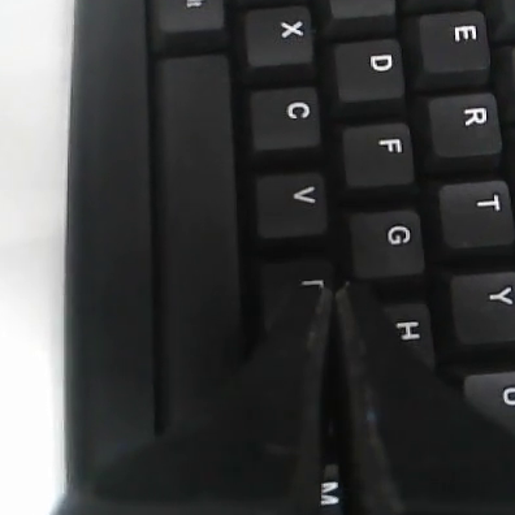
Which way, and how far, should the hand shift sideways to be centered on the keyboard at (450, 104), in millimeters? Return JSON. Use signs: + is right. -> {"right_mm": 26}
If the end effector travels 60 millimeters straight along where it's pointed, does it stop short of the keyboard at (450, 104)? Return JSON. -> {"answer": false}
